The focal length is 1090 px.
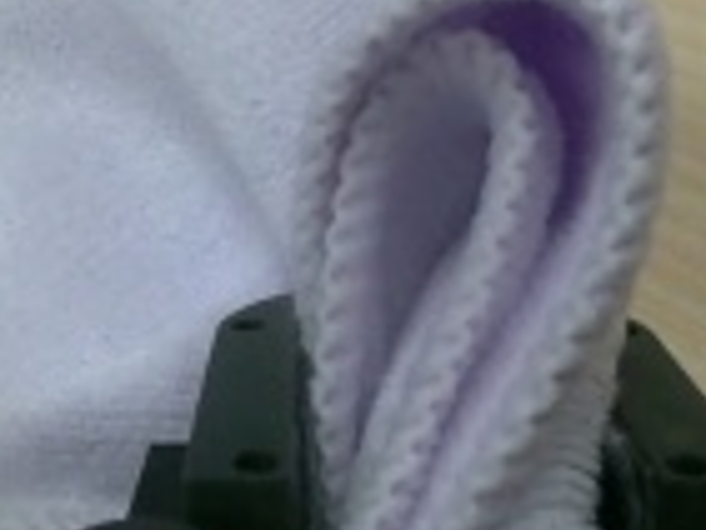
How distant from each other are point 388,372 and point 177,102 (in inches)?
2.42

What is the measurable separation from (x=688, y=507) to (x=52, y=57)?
122mm

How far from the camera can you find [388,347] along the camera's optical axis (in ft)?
0.290

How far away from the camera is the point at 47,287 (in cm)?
13.8

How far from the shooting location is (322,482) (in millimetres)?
85

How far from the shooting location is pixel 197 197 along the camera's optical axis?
0.137 m

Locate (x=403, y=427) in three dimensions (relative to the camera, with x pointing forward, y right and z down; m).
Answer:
(0.083, 0.004, 0.013)

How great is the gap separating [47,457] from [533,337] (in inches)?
2.46

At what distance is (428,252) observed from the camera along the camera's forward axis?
8.9 centimetres

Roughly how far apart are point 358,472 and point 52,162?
0.089m

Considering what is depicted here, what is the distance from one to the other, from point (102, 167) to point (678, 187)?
0.311 feet

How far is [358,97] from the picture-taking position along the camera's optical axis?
0.087 m

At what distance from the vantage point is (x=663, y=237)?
17.9cm

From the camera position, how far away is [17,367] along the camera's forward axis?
0.425ft

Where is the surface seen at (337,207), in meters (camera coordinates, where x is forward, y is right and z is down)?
(0.088, -0.001, -0.005)

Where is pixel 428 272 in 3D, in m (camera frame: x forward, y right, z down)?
(0.089, 0.006, 0.001)

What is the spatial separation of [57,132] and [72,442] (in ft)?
0.190

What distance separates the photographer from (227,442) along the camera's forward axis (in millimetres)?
79
